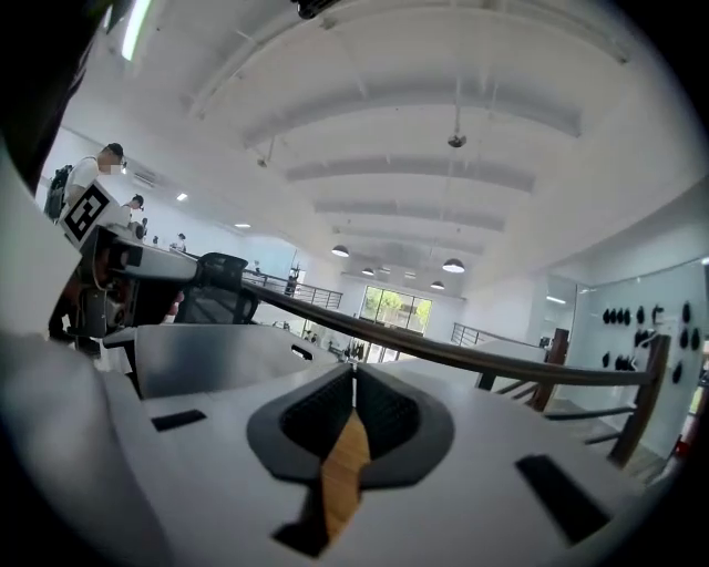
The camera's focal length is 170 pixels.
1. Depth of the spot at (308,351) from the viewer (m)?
Approx. 0.41 m
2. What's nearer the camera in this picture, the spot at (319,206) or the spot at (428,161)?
The spot at (428,161)
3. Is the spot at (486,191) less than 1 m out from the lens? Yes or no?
No
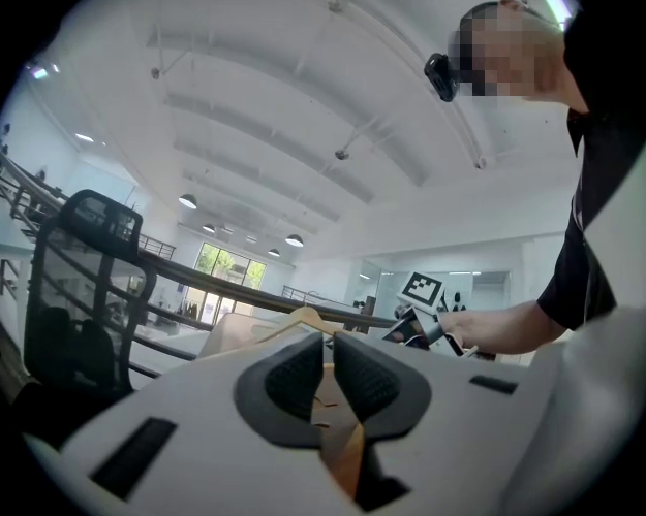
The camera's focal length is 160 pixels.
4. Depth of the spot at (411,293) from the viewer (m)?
Approx. 0.23 m
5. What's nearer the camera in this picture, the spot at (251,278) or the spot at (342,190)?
The spot at (342,190)
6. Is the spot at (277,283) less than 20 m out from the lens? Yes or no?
Yes
